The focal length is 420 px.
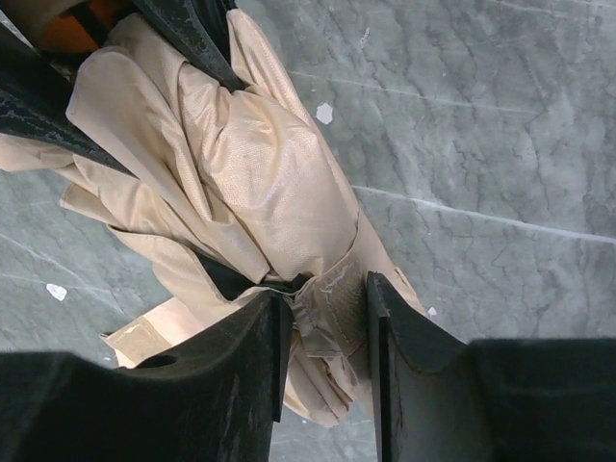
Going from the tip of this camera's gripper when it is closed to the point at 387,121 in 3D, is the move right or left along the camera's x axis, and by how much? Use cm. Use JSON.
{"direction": "right", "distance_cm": 2.1}

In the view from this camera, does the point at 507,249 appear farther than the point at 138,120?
Yes

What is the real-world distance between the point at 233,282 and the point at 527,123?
118 millimetres

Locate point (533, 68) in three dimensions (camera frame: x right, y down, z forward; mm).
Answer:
(79, -57, 138)

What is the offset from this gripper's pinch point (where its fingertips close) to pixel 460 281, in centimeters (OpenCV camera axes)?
(5.8, 0.4, 2.6)

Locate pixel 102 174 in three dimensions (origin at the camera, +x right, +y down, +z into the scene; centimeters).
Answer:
(-6.8, -1.9, 14.5)

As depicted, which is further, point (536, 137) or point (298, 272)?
point (536, 137)

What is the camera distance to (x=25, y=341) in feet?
0.77

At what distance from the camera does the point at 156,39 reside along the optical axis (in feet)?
0.38

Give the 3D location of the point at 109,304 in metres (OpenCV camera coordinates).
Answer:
(-0.097, 0.036, 0.214)

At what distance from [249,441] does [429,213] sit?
0.11 m

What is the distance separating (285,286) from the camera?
130mm

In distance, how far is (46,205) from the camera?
0.647 feet

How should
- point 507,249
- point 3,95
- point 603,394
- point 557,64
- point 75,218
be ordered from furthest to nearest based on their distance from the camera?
point 75,218 → point 507,249 → point 557,64 → point 3,95 → point 603,394

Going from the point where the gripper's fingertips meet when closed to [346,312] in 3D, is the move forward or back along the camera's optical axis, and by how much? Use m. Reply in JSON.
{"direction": "back", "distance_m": 0.020}

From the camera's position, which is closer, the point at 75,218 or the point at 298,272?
the point at 298,272

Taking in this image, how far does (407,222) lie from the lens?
16.9cm

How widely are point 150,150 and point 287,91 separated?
0.04 meters

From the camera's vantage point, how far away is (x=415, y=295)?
0.585 ft

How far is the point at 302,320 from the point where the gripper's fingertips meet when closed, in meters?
0.02

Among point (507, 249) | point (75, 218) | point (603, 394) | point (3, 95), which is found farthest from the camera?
point (75, 218)

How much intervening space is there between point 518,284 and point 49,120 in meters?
0.17

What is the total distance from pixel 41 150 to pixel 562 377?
163mm

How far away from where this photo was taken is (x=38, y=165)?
151mm

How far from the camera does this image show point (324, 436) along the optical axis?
0.23 metres

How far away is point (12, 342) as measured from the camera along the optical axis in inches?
9.28

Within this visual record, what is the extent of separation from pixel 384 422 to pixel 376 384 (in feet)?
0.06
